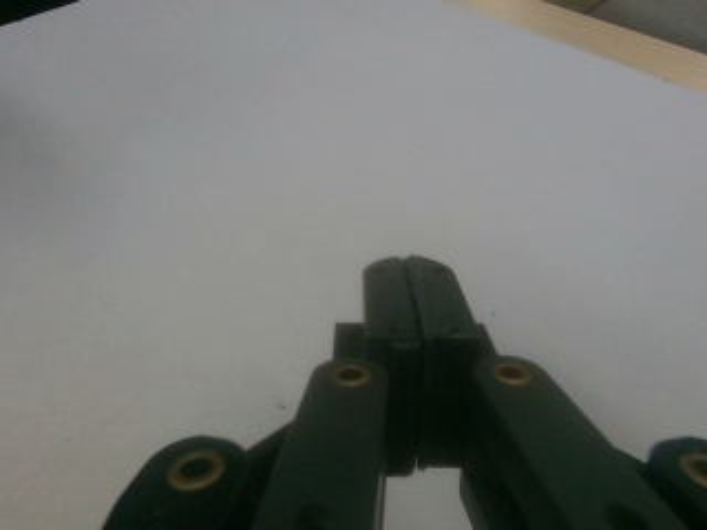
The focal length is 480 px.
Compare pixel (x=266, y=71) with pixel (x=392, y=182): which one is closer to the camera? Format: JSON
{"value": "pixel (x=392, y=182)"}

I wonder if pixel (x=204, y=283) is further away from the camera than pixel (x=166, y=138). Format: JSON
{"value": false}

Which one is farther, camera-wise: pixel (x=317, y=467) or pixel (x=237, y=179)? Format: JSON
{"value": "pixel (x=237, y=179)"}

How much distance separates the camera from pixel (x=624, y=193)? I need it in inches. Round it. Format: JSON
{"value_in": 9}

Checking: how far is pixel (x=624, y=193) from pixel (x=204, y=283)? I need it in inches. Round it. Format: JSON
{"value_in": 8}

